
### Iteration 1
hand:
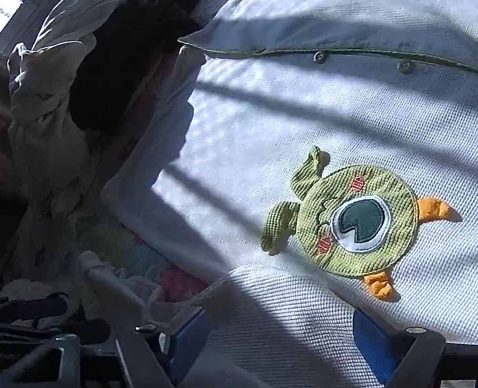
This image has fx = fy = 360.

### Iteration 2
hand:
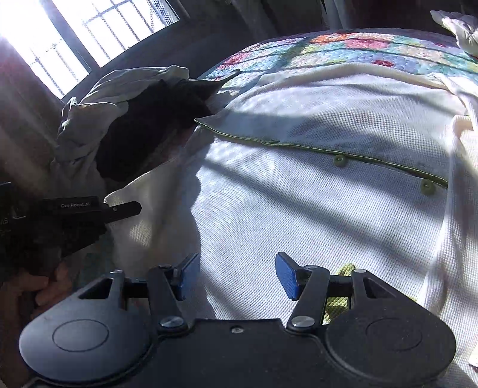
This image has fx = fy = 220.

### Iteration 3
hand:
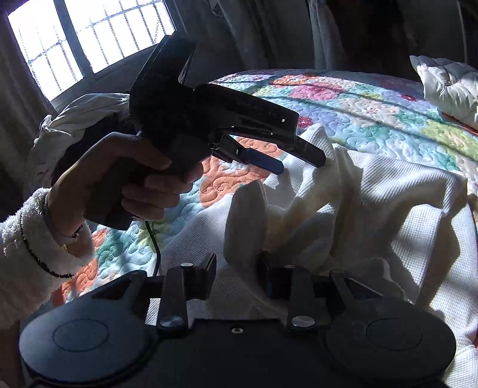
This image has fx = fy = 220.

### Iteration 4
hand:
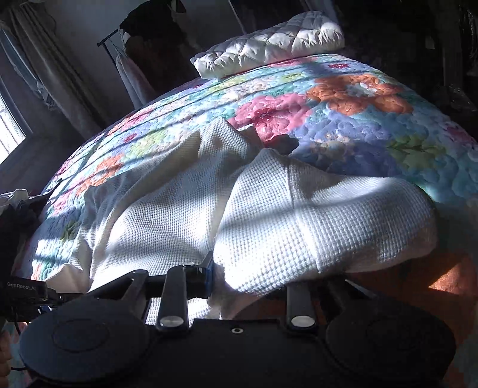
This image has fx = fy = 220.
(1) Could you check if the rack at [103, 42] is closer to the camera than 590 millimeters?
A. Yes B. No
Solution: B
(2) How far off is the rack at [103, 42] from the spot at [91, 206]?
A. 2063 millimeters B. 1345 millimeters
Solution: B
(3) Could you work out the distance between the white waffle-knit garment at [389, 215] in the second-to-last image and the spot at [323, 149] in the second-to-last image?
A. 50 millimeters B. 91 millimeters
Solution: B
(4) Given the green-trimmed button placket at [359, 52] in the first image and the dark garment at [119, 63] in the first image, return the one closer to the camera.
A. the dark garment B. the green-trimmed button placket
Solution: B
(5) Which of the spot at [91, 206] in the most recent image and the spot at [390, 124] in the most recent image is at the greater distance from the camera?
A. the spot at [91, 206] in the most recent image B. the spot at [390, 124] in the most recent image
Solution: A
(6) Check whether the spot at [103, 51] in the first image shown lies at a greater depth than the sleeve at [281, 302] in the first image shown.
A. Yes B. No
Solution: A
